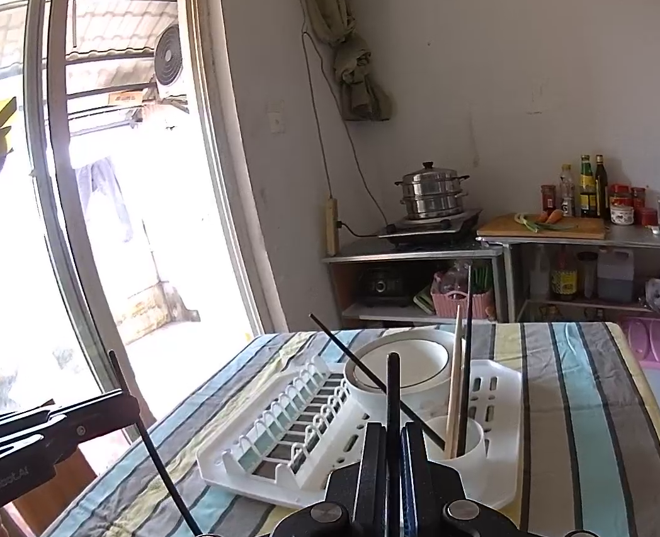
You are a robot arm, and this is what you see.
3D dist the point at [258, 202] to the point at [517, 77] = 1.18 meters
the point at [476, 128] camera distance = 1.56 meters
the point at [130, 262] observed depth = 3.02 meters
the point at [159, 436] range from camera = 0.55 meters
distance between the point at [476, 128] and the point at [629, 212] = 0.75 meters
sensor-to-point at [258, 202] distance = 1.39 meters
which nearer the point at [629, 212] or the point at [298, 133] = the point at [629, 212]
